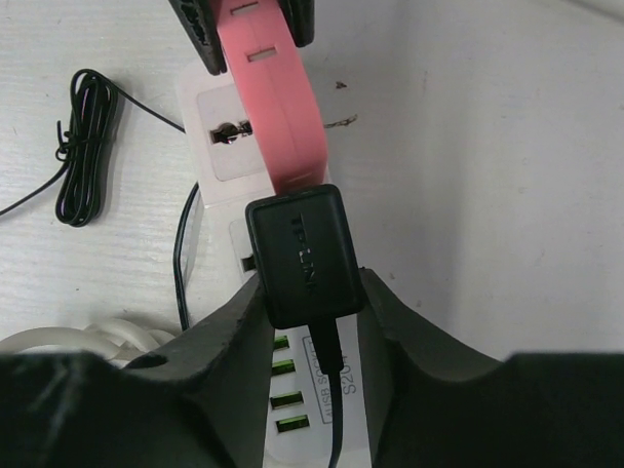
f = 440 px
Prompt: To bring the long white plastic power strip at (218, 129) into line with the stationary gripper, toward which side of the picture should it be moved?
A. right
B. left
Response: A.

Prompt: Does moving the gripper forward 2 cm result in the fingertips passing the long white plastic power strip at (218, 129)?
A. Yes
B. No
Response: B.

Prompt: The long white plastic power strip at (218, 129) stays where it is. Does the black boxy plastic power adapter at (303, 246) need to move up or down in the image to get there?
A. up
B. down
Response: A.

